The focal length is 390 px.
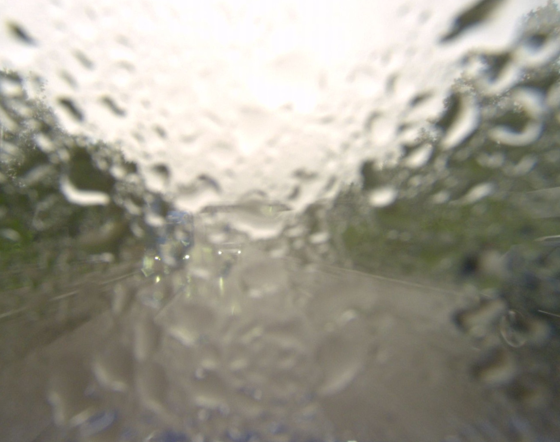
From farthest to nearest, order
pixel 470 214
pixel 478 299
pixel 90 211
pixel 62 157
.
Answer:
1. pixel 62 157
2. pixel 90 211
3. pixel 470 214
4. pixel 478 299

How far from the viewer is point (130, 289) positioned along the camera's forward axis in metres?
14.1

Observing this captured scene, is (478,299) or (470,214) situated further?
(470,214)

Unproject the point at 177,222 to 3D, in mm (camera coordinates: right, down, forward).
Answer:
(-6904, 165, 25041)

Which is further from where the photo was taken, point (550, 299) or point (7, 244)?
point (7, 244)

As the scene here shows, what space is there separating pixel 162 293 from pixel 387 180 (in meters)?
71.2

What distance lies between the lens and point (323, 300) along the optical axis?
10.7 m

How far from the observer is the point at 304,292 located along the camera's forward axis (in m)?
12.3

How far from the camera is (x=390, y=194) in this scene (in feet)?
264

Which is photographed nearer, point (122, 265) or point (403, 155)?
point (122, 265)

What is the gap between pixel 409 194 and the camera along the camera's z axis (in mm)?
76383

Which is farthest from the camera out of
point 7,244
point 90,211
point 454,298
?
point 90,211

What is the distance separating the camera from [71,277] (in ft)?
66.7

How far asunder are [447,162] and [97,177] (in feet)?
188

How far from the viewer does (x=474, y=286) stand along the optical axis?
19.9 feet

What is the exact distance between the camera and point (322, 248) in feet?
93.3

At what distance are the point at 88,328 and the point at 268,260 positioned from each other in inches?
242

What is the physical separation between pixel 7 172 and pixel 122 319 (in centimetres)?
4183

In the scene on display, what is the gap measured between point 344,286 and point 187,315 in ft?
19.9

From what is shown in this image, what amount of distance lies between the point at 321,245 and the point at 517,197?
37.4ft

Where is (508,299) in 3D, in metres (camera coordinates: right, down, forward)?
(2.77, 1.01, 5.32)

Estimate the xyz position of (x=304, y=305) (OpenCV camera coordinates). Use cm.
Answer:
(53, 211, 982)

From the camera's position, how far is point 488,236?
479 inches
